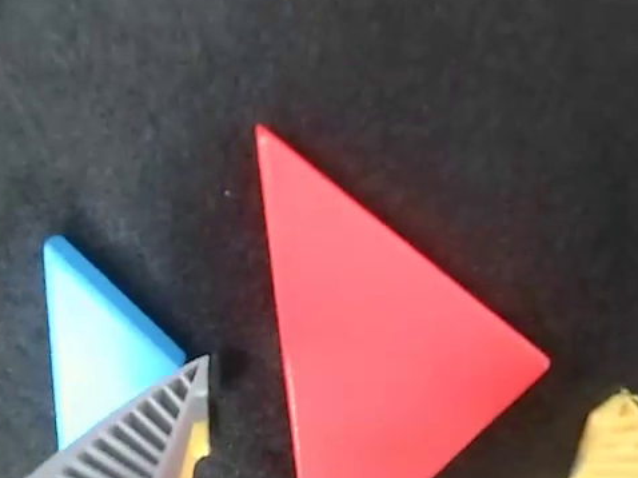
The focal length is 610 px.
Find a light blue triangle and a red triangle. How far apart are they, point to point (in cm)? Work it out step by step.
Light blue triangle: at (99, 345), depth ~ 11.5 cm
Red triangle: at (378, 357), depth ~ 11.4 cm
Difference across the image ~ 5.3 cm
Depth difference = 11.5 - 11.4 = 0.1 cm
Total distance = sqrt(difference across the image**2 + depth difference**2) = sqrt(5.3**2 + 0.1**2) = 5.3 cm
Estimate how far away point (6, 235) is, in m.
0.115
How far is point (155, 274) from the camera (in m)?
0.117
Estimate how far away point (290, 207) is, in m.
0.106
